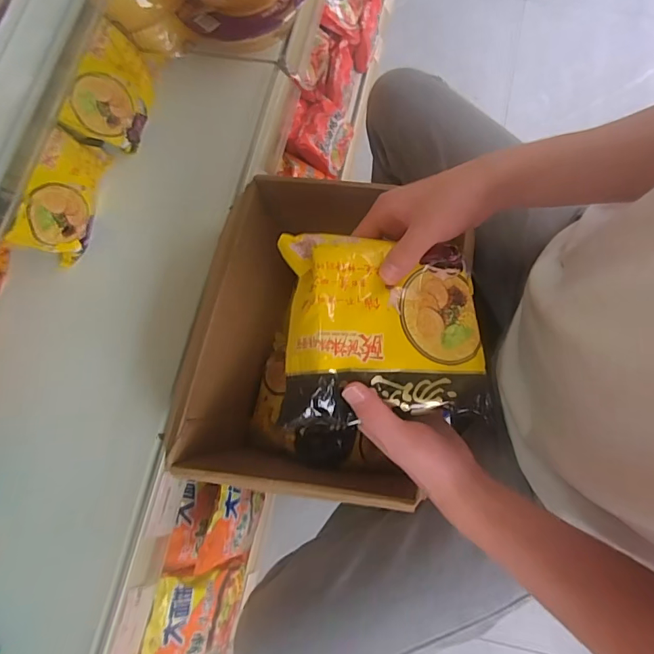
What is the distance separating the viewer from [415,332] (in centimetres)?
31.7

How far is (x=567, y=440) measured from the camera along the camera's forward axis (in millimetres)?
321

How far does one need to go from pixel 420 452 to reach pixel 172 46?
0.687 m

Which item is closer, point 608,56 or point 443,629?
point 443,629

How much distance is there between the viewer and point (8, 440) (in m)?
0.614

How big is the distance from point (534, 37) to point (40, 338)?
4.664ft

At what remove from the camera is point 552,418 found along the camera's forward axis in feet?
1.129

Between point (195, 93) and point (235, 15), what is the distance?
0.119 metres

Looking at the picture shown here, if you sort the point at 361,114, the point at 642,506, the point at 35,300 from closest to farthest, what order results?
the point at 642,506 < the point at 35,300 < the point at 361,114

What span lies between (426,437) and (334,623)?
0.213 metres

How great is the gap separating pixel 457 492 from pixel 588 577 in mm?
104

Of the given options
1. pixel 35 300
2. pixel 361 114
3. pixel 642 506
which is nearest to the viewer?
pixel 642 506

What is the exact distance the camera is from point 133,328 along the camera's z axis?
642 millimetres

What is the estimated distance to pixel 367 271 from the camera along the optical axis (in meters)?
0.319

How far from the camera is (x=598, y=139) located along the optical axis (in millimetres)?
315

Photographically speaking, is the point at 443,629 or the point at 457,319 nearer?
the point at 457,319

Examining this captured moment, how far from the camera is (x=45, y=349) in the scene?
625 mm

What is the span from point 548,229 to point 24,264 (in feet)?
2.088

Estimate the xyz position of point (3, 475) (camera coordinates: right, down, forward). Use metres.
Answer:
(-0.379, 0.173, 0.609)

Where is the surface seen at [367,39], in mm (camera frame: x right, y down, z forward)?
(92, -632, 939)

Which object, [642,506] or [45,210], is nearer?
[642,506]

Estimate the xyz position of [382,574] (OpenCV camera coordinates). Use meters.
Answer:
(0.054, 0.218, 0.414)

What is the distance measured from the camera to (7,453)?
0.613 meters
